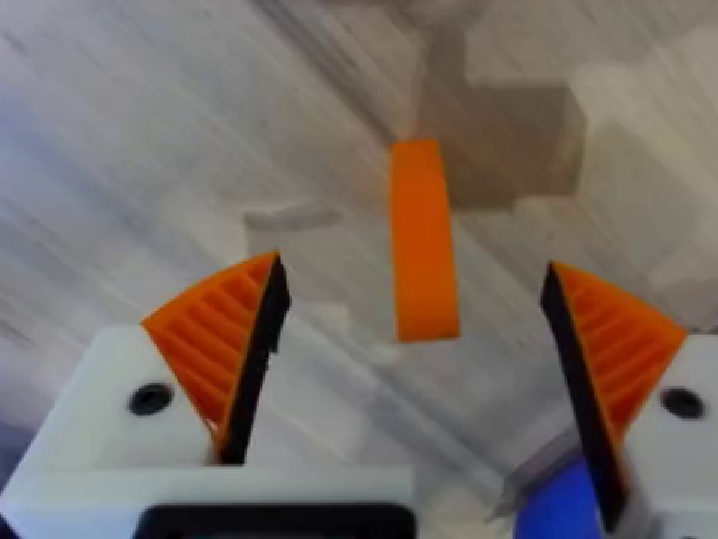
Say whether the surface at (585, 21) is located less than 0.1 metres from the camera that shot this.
no
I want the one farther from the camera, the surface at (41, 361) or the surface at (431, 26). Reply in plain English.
The farther one is the surface at (41, 361).
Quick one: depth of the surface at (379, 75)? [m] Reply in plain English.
Looks like 0.224 metres.
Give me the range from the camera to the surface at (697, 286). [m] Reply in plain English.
Approximately 0.255 metres.
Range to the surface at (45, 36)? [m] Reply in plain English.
Roughly 0.226 metres.
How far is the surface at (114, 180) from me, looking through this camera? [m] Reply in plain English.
Depth: 0.250 metres.
